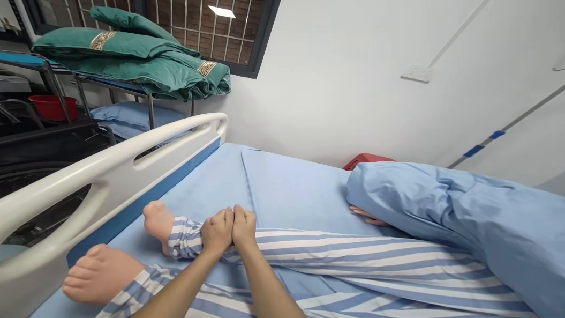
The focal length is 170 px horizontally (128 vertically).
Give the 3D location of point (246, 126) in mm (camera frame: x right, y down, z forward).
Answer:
(-293, -348, 1293)

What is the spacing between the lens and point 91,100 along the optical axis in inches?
51.98

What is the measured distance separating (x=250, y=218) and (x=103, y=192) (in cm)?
29.5

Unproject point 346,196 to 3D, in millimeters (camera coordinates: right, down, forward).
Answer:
(277, 219, 840)

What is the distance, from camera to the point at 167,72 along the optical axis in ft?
2.158

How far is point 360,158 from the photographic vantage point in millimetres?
1606

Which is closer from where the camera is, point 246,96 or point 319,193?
point 319,193

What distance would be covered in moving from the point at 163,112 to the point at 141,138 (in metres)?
1.252

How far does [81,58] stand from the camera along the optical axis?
62.7 centimetres

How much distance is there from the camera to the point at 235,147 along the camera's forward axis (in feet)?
3.058

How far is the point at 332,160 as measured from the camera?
5.121ft

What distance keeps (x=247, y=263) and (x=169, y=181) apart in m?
0.351

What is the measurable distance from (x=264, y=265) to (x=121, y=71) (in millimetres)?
1180

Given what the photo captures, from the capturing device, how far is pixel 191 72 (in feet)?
2.461

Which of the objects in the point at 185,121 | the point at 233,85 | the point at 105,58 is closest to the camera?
the point at 185,121

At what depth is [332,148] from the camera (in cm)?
151.7

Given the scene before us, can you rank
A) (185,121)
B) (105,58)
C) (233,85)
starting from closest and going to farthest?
(185,121) → (105,58) → (233,85)

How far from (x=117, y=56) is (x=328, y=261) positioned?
129.8cm

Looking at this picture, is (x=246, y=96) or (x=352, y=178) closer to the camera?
(x=352, y=178)

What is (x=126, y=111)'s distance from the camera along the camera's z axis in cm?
102.5

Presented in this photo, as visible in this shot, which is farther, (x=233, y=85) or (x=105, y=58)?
(x=233, y=85)

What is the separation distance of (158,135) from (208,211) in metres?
0.342

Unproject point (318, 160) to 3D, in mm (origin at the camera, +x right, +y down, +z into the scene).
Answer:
(301, 10, 1532)
